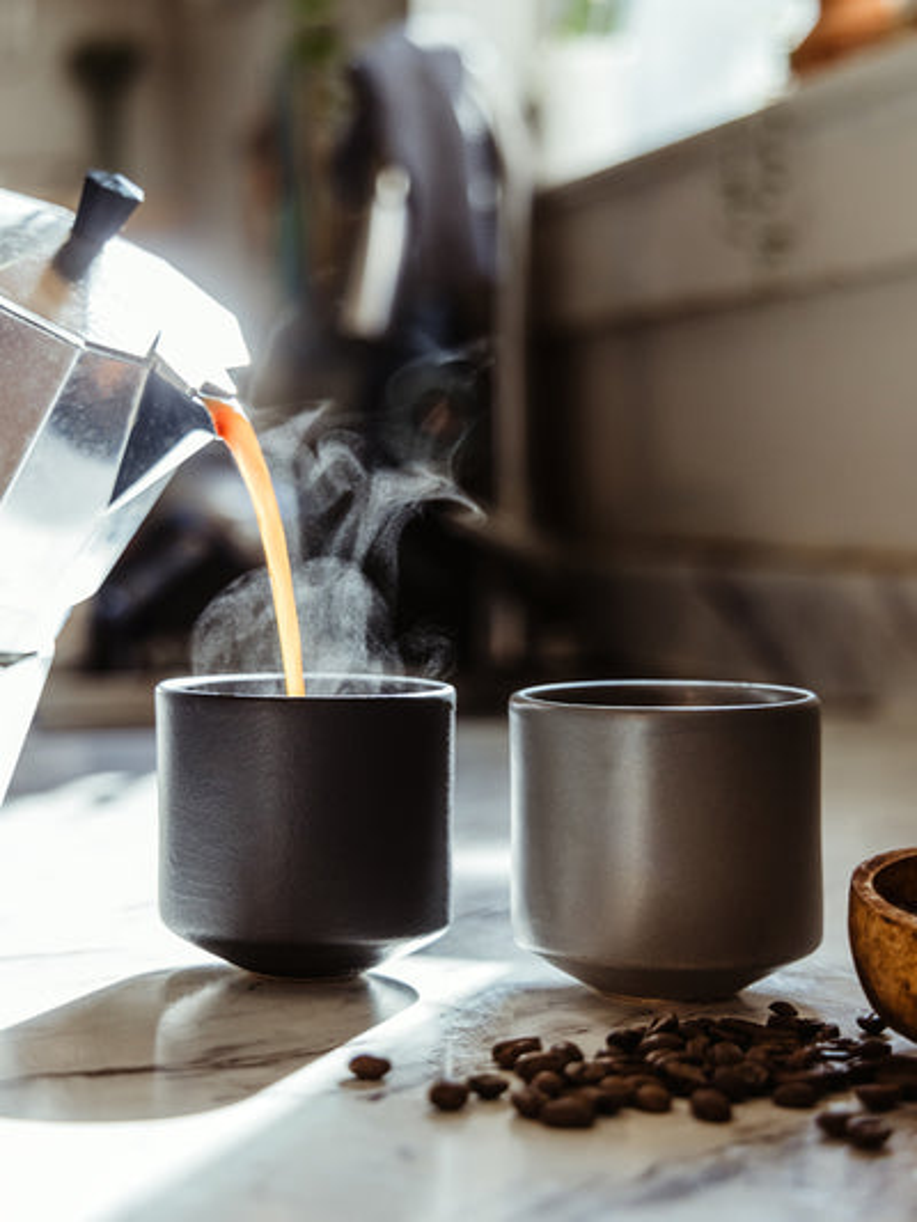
Prompt: Find the true width of the black ceramic mug at (x=306, y=819).
a: 1 centimetre
b: 2 centimetres
c: 8 centimetres
d: 5 centimetres
Response: c

Prompt: please estimate depth for the gray ceramic mug at (x=665, y=833)
a: 35 centimetres
b: 118 centimetres
c: 215 centimetres
d: 65 centimetres
Response: d

Prompt: How big is the stream of coffee at (x=269, y=533) along its longest side?
a: 12 centimetres
b: 8 centimetres
c: 5 centimetres
d: 4 centimetres
Response: b

Prompt: Give an estimate of the distance between the stream of coffee at (x=269, y=533) and the gray ceramic mug at (x=665, y=833).
a: 22 centimetres
b: 14 centimetres
Response: b

Prompt: Camera-to-stream of coffee at (x=269, y=533) range?
a: 71 centimetres
b: 682 centimetres
c: 321 centimetres
d: 151 centimetres
Response: a

